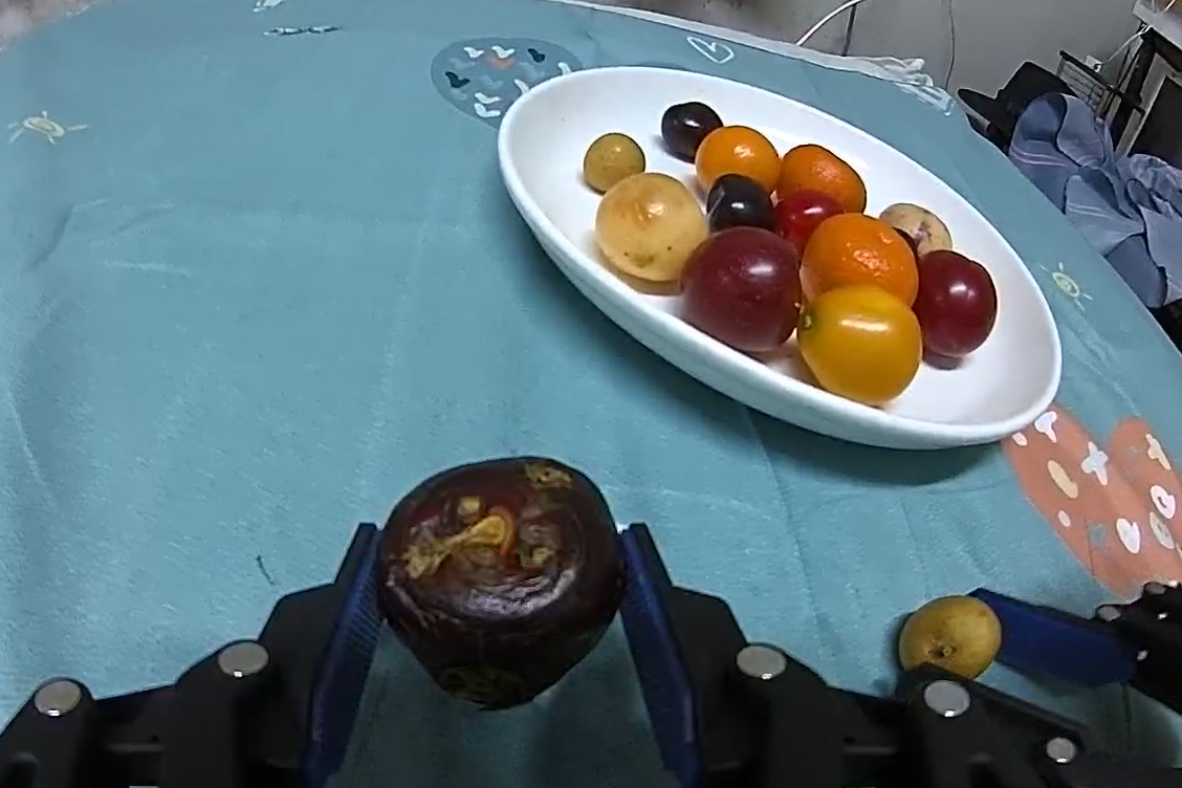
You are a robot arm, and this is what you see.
the dark fruit real width ... 4 cm
deeper object, the dark fruit vs the plate ... the plate
the tabletop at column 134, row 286 to the plate at column 564, row 129 straight line ... 19 cm
